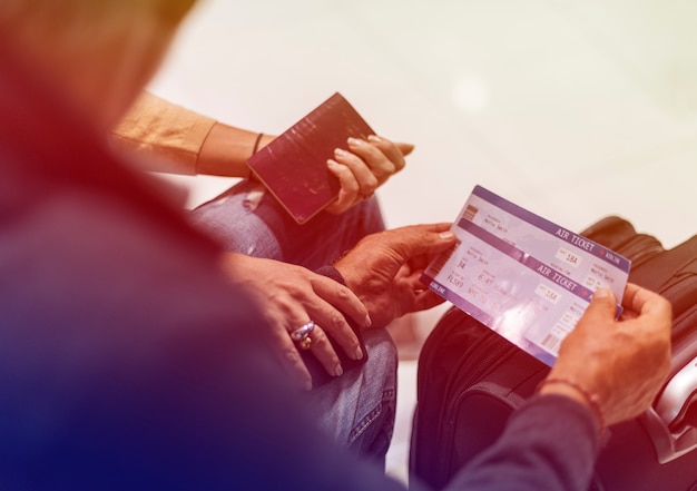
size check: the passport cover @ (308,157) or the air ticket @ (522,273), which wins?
The air ticket is larger.

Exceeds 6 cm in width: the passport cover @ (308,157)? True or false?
True

